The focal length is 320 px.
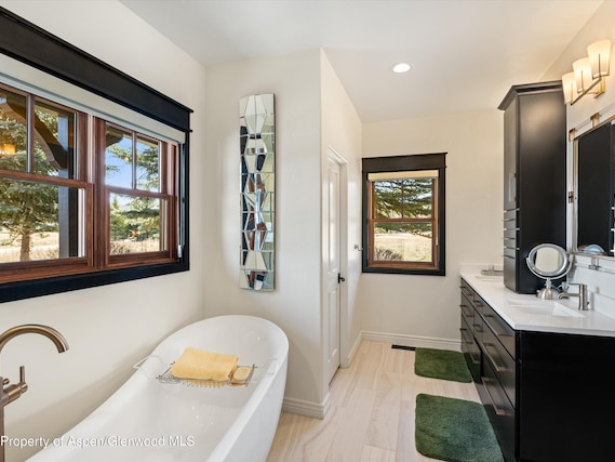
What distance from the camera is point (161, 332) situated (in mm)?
2237

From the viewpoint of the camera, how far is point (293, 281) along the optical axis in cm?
243

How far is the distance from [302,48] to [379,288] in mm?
2806

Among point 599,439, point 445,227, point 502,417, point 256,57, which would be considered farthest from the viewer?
point 445,227

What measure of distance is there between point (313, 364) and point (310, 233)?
987 millimetres

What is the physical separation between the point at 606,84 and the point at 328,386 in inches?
109

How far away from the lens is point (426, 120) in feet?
12.5

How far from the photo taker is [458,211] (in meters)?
3.71

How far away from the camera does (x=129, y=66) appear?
6.50 feet

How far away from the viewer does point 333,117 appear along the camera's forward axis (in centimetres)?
273

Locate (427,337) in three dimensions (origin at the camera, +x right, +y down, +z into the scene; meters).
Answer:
(1.43, 1.27, 3.80)

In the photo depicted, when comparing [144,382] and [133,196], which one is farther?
[133,196]

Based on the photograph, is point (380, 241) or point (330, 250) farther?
point (380, 241)

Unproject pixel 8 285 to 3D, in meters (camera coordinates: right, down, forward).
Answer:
(-1.32, 0.24, 1.37)

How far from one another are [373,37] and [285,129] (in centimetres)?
89

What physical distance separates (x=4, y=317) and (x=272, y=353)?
4.48 ft

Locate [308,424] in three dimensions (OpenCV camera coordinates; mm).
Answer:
(7, 1407, 2295)

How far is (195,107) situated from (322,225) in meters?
1.44

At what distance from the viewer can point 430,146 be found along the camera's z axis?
12.5ft

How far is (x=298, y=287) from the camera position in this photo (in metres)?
2.42

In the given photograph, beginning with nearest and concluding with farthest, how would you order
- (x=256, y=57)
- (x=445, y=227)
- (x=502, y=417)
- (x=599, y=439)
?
(x=599, y=439), (x=502, y=417), (x=256, y=57), (x=445, y=227)

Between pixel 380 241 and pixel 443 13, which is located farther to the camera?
pixel 380 241

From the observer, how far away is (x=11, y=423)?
137 centimetres
